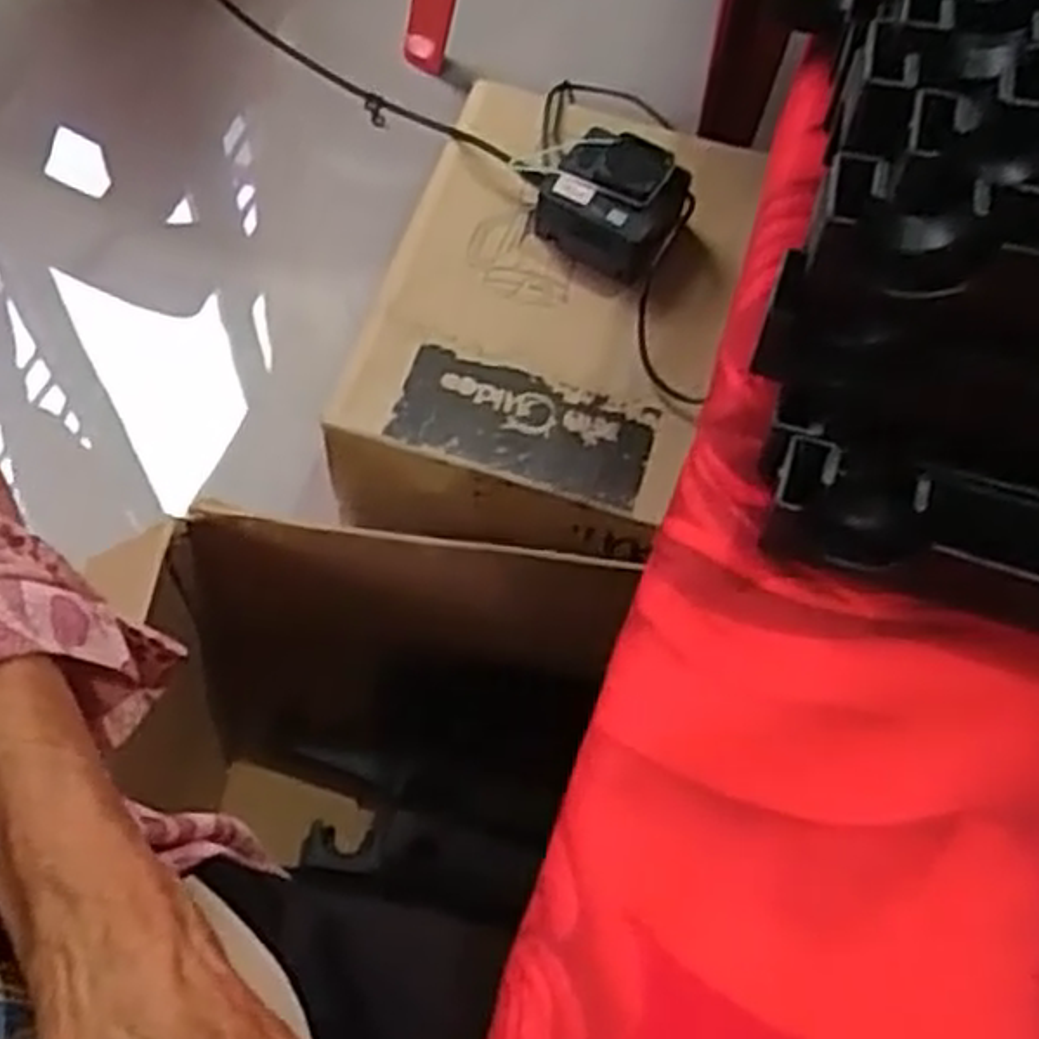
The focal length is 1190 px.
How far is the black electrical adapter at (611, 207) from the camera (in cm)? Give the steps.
Edge pixels: (650, 141), (572, 261)
Real span ≈ 9.8 cm
Span in pixels = √((650 − 572)² + (261 − 141)²) = 143 px
Distance = focal length × real span ÷ span in pixels = 1190 × 9.8 ÷ 143 = 81.6 cm
